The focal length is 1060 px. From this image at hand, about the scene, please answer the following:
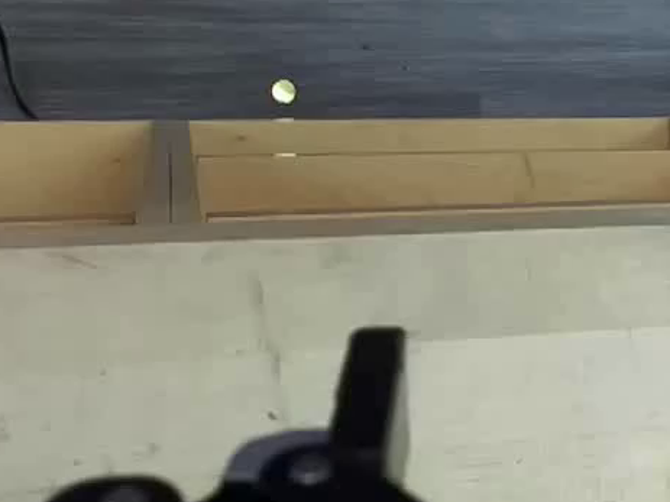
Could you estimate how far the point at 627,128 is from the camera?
4.452 ft

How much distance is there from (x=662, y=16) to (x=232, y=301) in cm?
116.2

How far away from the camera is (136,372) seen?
0.41 m

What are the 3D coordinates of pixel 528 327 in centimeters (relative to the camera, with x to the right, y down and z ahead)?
(8.0, 3.2, 43.2)

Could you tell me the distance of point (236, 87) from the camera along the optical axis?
1.36 meters

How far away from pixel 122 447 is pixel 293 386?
6.7cm

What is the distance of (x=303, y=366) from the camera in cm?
42.1

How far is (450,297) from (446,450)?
0.215 ft

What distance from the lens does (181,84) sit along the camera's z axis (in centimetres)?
134.9

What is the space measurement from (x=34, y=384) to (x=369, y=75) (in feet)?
3.34

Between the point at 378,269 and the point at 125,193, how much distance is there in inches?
33.62

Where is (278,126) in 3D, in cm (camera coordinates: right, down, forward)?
(-6.6, -15.4, 133.7)

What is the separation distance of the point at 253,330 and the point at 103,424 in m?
0.07

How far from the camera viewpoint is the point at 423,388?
0.43 meters

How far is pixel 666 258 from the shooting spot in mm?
436

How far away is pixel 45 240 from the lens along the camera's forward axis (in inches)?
16.17

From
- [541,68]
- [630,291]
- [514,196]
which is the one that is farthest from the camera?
[541,68]

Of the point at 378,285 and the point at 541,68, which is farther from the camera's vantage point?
the point at 541,68

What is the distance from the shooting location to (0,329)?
1.322ft

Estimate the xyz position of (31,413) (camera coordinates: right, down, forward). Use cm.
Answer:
(-10.9, 6.0, 41.0)

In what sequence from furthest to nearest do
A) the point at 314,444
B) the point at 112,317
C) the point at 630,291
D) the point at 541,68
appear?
the point at 541,68 > the point at 630,291 > the point at 112,317 > the point at 314,444

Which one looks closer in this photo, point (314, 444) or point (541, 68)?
point (314, 444)
